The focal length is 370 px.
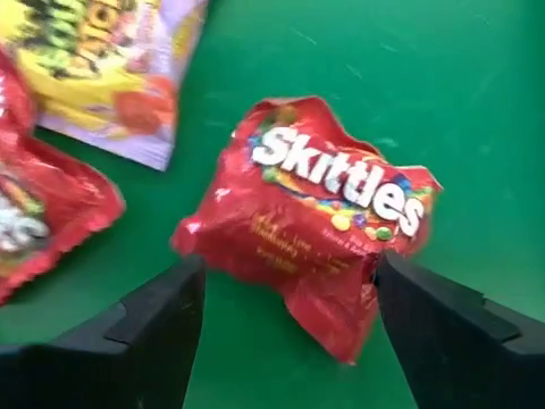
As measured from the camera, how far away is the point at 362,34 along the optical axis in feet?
0.477

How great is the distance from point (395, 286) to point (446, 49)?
10.4 centimetres

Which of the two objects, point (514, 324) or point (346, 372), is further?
point (346, 372)

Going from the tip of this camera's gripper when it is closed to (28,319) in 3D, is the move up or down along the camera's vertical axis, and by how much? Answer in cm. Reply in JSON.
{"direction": "down", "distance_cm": 2.1}

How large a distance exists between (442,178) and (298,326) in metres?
0.074

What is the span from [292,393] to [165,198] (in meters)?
0.080

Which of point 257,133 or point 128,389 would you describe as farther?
point 257,133

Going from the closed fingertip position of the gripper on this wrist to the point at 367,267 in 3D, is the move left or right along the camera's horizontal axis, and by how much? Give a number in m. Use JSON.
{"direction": "right", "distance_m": 0.021}

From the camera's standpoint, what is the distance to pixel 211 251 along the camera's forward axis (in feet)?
0.384

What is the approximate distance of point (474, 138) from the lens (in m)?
0.139

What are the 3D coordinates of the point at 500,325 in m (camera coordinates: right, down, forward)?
(0.039, 0.021, 0.065)

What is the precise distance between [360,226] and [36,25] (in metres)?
0.130

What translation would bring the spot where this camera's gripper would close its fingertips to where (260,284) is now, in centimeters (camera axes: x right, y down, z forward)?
(-1.1, 0.9, 1.8)

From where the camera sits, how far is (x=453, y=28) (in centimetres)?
14.7

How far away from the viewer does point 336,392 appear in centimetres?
12.2

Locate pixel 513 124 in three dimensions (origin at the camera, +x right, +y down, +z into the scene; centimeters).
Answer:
(9.1, -3.0, 14.0)

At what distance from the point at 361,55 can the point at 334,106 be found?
24 mm

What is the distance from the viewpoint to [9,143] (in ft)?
0.394

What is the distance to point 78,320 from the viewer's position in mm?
124

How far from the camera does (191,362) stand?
0.088 meters

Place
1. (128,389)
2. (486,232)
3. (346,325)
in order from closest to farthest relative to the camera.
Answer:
(128,389) → (346,325) → (486,232)

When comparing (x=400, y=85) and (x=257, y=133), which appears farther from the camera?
(x=400, y=85)

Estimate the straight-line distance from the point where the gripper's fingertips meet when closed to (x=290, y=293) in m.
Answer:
0.013

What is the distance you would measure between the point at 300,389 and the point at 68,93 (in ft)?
0.421

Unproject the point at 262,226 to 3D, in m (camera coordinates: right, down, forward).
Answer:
(-0.003, 0.007, 0.111)

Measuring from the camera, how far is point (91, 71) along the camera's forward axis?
124 millimetres

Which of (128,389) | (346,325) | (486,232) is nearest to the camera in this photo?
(128,389)
